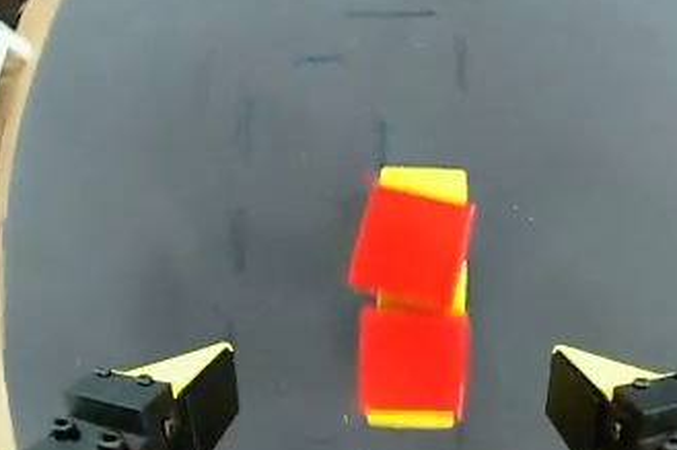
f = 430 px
Prompt: Check whether the width of the top red cube at (408, 255) is under 0.5 inches. (Y/N)
Response: N

